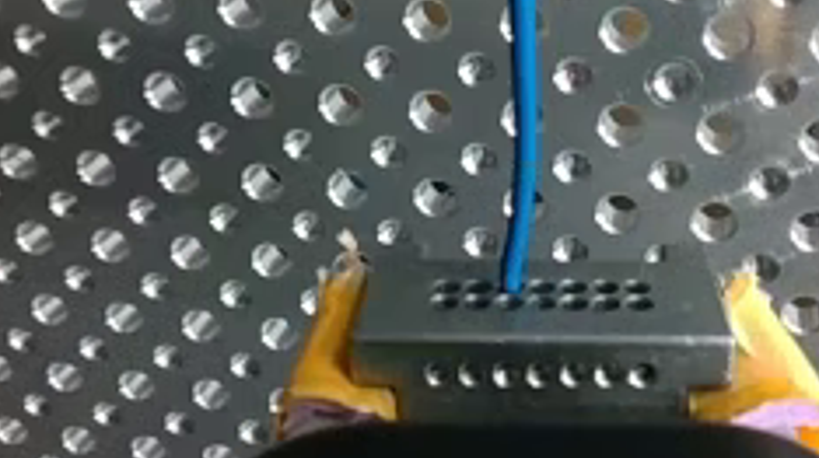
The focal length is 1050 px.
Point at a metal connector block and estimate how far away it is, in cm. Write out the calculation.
Position in the image: (596, 347)
Edge pixels: (355, 335), (729, 335)
Apparent size = 729 - 355 = 374 px
Real size ~ 4.3 cm
Distance from the camera = focal length * real size / apparent size = 1050 * 4.3 / 374 = 12.1 cm
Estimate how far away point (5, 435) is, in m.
0.284
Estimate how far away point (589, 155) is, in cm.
21.8
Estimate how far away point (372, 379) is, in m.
0.123
